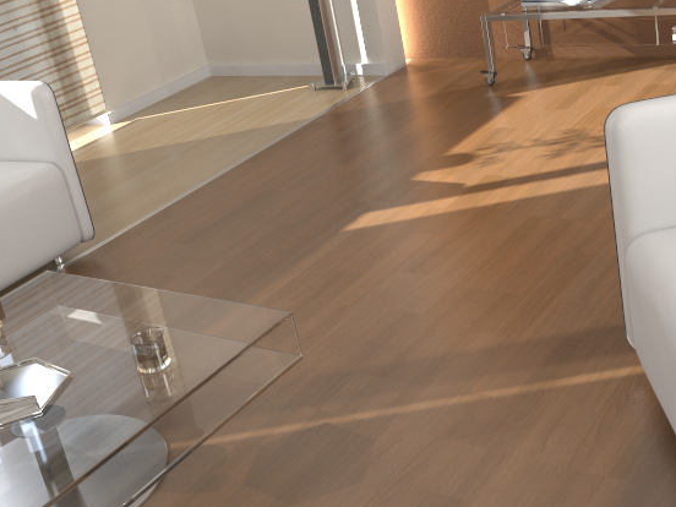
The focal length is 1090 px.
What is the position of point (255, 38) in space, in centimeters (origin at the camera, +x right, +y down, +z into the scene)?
(-45, -117, 584)

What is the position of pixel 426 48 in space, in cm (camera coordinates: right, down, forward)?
(45, -105, 554)

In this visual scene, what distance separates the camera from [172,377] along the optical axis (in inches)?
93.0

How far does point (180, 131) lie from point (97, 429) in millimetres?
3142

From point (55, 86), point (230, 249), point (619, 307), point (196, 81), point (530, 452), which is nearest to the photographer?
point (530, 452)

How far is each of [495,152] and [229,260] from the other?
114 centimetres

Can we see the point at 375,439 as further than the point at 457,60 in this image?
No

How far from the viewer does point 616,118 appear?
2.31 m

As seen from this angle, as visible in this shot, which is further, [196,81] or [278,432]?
[196,81]

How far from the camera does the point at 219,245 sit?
12.5 feet

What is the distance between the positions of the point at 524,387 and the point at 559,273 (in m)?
0.59

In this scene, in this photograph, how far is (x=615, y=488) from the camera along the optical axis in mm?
2229

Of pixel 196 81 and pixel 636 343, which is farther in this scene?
pixel 196 81

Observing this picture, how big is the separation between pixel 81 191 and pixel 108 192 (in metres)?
0.73

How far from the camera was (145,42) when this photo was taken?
5738 millimetres

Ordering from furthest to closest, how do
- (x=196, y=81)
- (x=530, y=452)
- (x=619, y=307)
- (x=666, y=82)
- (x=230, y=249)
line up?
1. (x=196, y=81)
2. (x=666, y=82)
3. (x=230, y=249)
4. (x=619, y=307)
5. (x=530, y=452)

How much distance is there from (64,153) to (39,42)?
5.33 ft

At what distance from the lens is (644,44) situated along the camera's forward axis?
441 cm

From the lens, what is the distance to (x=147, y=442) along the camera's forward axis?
86.9 inches

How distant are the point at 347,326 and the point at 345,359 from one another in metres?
0.18

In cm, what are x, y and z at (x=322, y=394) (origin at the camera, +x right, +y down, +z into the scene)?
(-4, 36, 276)

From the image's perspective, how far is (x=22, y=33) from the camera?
5.08 m

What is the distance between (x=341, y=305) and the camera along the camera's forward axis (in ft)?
10.5
